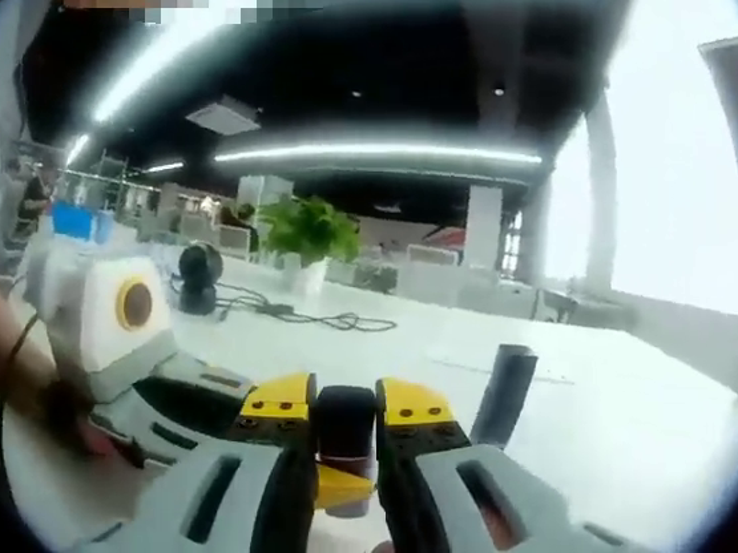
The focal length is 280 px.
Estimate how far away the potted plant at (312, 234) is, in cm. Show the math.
Real size ~ 24.4 cm
Endpoints: (280, 254), (346, 215)
Apparent size = sqrt((346 - 280)**2 + (254 - 215)**2) = 77 px
Depth = focal length * real size / apparent size = 280 * 24.4 / 77 = 88.7 cm
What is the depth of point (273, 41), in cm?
208.7
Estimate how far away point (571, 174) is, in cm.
258.9
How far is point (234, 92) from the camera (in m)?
2.927
